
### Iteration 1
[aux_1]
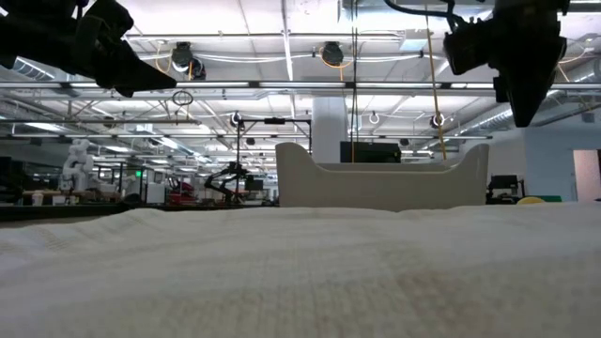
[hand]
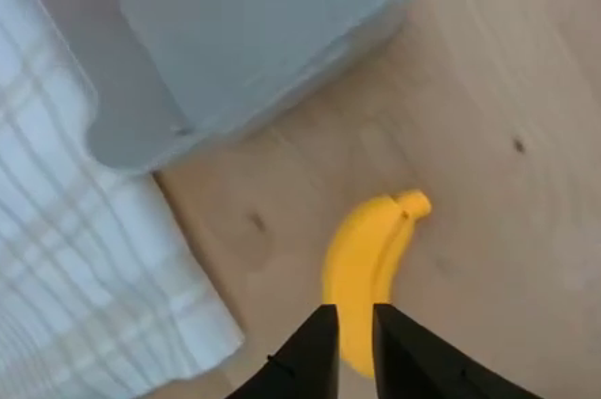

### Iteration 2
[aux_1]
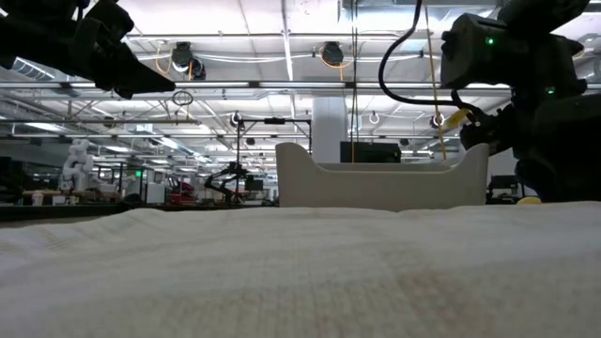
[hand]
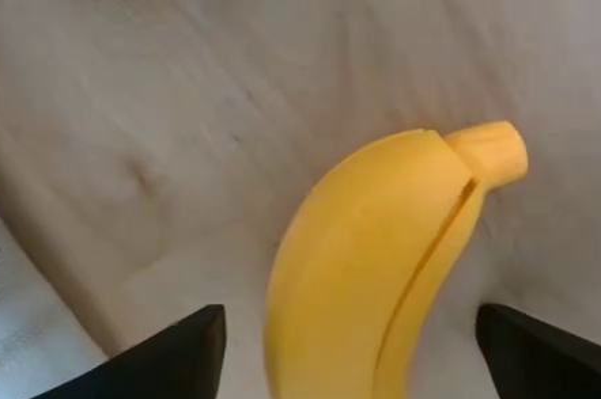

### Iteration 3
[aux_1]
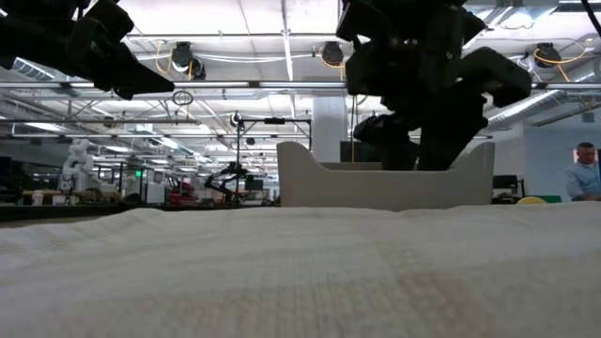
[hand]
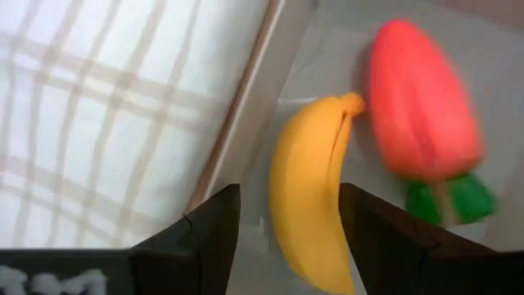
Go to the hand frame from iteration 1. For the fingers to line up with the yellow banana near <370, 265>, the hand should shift 1.5 centimeters to the right.
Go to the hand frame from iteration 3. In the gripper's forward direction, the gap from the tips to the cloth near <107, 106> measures 2.9 centimeters.
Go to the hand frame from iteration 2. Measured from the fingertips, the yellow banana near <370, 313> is 2.6 centimeters away.
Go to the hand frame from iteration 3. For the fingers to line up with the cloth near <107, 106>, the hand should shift 8.5 centimeters to the left.
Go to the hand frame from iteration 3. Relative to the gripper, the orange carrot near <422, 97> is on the right.
